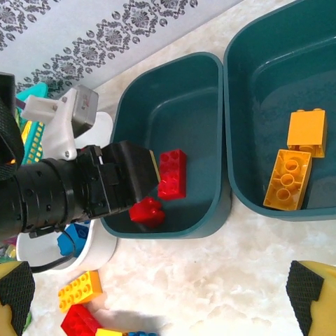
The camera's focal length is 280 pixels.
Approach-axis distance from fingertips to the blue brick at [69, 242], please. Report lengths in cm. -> 25.0
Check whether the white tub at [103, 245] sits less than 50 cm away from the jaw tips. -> yep
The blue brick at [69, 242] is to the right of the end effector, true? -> nope
